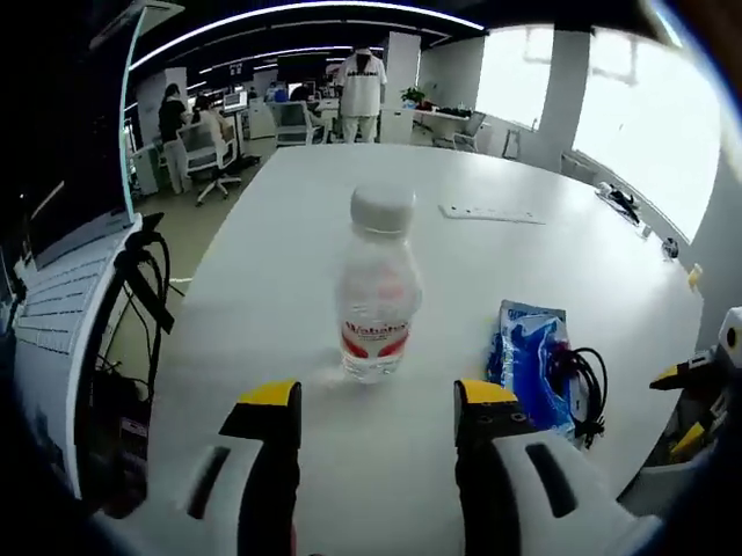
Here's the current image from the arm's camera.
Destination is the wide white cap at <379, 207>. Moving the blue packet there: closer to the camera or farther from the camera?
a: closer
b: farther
a
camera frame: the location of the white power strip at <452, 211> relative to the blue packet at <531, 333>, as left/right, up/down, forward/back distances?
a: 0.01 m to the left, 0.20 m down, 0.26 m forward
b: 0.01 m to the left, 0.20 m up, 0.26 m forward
b
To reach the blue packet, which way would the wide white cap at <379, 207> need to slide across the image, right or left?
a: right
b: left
a
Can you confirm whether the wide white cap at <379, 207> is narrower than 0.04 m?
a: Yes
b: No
a
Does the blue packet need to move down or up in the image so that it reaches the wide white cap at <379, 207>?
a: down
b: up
b
